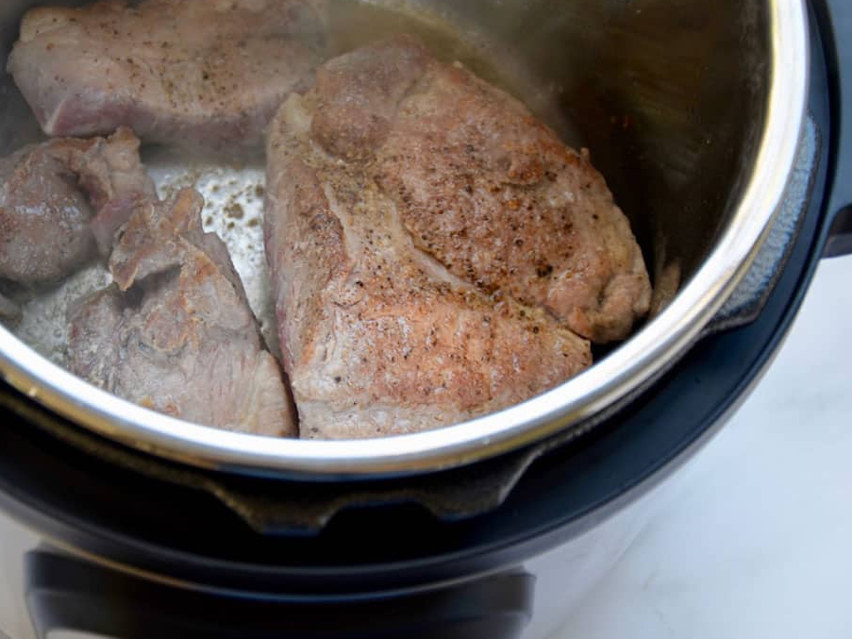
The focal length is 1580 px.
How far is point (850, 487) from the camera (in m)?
0.526
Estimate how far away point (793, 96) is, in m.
0.390
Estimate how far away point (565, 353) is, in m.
0.446
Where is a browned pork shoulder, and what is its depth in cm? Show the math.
Location: (435, 247)
Opposite edges: (316, 84), (541, 390)
Apparent size = √((541 − 316)² + (390 − 84)²) = 380 px
True size ≈ 11.0 cm
Depth = focal length × true size ÷ apparent size = 1580 × 11.0 ÷ 380 = 45.7 cm
